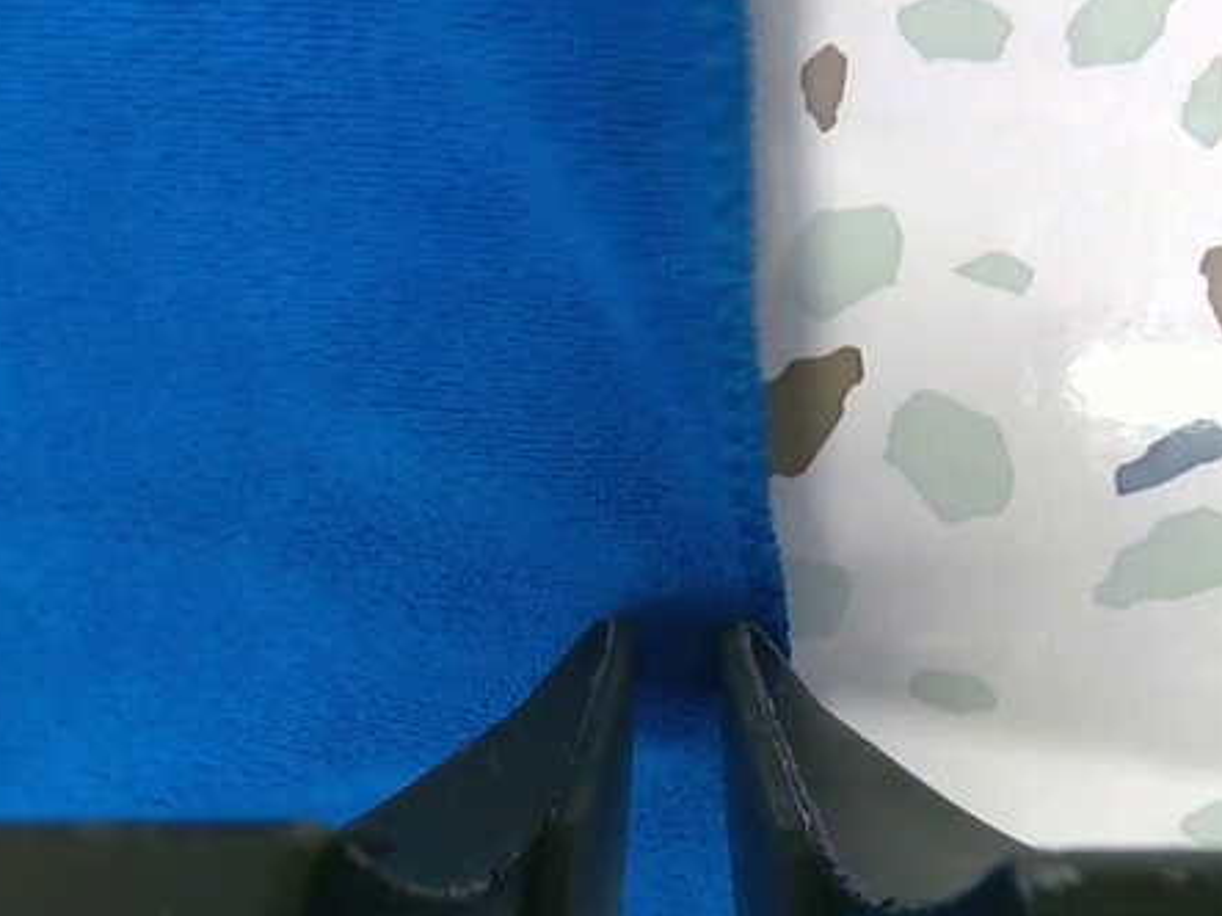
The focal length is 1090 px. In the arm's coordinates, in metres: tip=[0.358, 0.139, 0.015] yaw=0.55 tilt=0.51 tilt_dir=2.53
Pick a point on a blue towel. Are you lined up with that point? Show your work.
Blue towel: pixel (266, 340)
Going straight down, the gripper lands at: (677, 638)
Gap right in the picture ≈ -0.055 m
Gap up in the picture ≈ 0.041 m
Picture right, in the arm's axes = (cos(yaw), sin(yaw)) = (cos(0.55), sin(0.55)) = (0.853, 0.523)
Picture up, in the arm's axes = (-sin(yaw), cos(yaw)) = (-0.523, 0.853)
Move = gap right × picture right + gap up × picture up = -0.055 × (0.853, 0.523) + 0.041 × (-0.523, 0.853) = (-0.068, 0.006) m
Target = tip + move = (0.358, 0.139) + (-0.068, 0.006) = (0.290, 0.145) m
Distance to move = √((-0.068)² + 0.006²) = 0.068 m
Lined up (within 0.02 m)? 0.068 ≥ 0.02, so no
